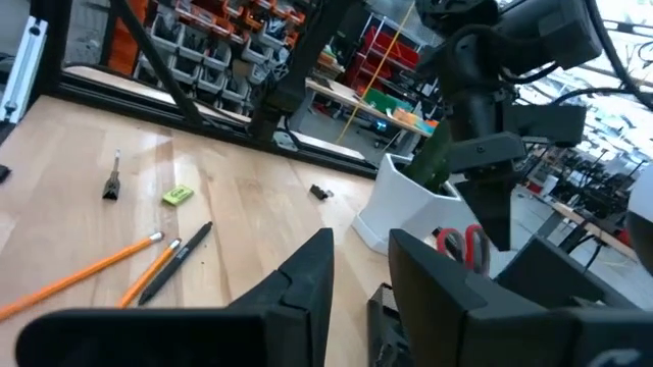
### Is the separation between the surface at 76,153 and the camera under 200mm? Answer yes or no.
no

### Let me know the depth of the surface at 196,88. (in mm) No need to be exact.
Its depth is about 2038mm.

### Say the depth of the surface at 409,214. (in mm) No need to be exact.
Maybe 511mm.

